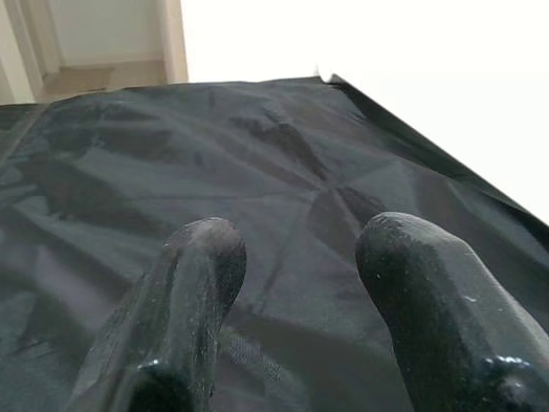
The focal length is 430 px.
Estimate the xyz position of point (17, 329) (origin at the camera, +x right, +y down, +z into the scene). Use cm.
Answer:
(-12.4, 6.0, 20.3)

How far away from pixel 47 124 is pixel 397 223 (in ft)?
1.418

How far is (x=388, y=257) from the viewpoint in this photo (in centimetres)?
8.2

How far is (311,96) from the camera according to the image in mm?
520

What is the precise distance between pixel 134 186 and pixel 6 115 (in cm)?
24.2

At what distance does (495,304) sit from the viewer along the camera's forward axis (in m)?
0.063

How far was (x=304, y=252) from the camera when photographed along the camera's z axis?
10.39 inches

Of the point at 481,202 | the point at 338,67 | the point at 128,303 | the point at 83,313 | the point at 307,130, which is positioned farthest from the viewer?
the point at 338,67

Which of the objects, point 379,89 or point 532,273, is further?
point 379,89

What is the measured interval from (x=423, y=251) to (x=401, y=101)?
0.374 meters

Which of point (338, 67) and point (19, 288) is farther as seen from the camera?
point (338, 67)

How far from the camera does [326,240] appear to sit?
0.903ft

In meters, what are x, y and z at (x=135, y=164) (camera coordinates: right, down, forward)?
(-0.114, -0.034, 0.349)

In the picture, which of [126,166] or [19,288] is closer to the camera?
[19,288]

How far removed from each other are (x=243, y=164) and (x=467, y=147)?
175 mm

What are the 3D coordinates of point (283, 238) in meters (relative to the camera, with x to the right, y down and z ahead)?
(0.005, 0.021, 0.274)

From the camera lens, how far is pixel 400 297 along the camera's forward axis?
77 mm

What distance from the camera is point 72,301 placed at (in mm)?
219

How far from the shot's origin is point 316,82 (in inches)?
23.33

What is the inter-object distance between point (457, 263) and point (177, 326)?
0.045 m

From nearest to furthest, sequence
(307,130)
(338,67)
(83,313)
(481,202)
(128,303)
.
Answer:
1. (128,303)
2. (83,313)
3. (481,202)
4. (307,130)
5. (338,67)

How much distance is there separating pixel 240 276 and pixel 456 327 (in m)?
0.045

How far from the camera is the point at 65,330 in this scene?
0.668ft
